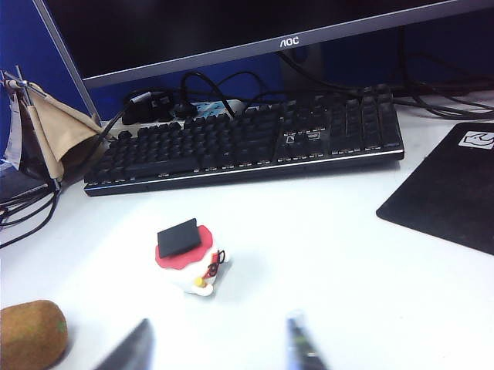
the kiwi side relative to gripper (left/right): Left
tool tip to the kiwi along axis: 10.3 centimeters
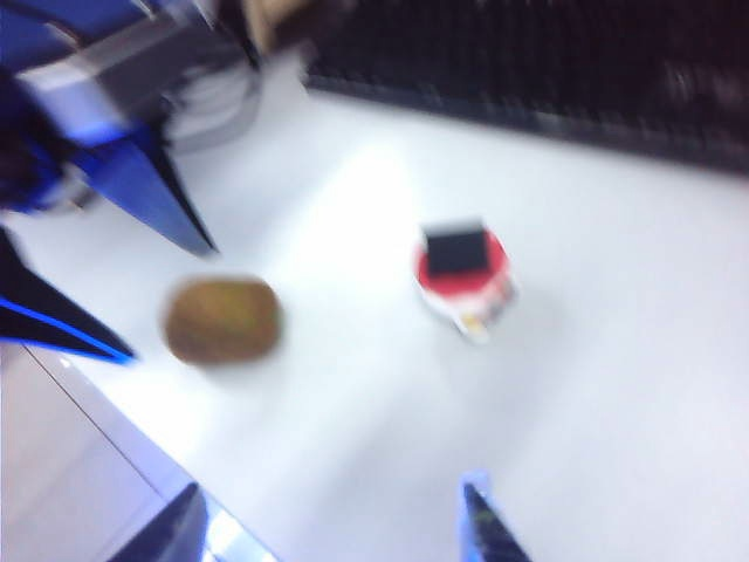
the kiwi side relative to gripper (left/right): Left
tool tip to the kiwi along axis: 18.5 centimeters
